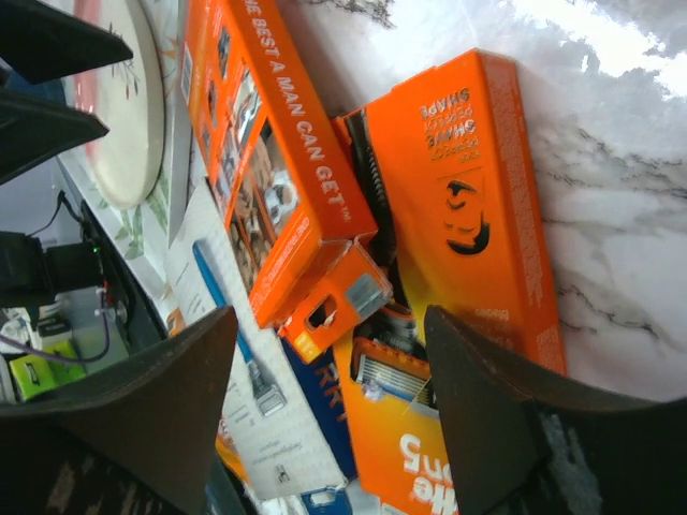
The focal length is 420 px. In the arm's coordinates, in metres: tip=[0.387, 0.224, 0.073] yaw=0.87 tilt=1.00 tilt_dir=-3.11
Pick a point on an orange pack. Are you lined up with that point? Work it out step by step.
Orange pack: pixel (447, 134)
Spot straight below the gripper: (361, 305)
Offset right in the image ≈ 0.027 m
Offset up in the image ≈ 0.062 m
Image right, in the arm's axes = (cos(yaw), sin(yaw)) = (cos(0.87), sin(0.87)) = (0.645, 0.764)
Image up, in the arm's axes = (-sin(yaw), cos(yaw)) = (-0.764, 0.645)
Move = offset right * image right + offset up * image up = 0.027 * (0.645, 0.764) + 0.062 * (-0.764, 0.645) = (-0.030, 0.061) m
New position = tip + move = (0.387, 0.224) + (-0.030, 0.061) = (0.357, 0.285) m
Distance to move = sqrt((-0.030)^2 + 0.061^2) = 0.068 m
Lined up (within 0.02 m)? 0.068 >= 0.02, so no
